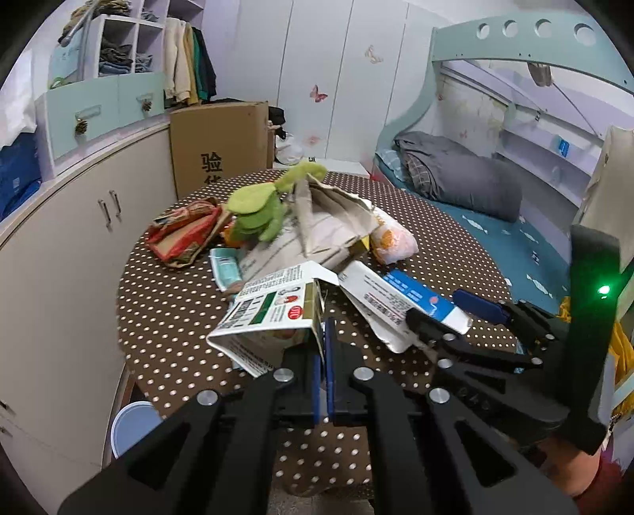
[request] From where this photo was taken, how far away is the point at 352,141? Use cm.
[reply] The depth is 166.6 centimetres.
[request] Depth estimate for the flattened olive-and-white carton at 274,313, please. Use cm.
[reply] I'd estimate 10.7 centimetres.
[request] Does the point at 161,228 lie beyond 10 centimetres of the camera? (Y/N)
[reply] Y.
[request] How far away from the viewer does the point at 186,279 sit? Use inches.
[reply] The camera is 9.5 inches from the point at 186,279.
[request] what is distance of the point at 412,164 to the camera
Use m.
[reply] Estimated at 1.283 metres.
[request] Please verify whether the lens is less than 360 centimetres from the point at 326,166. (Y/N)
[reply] Y.
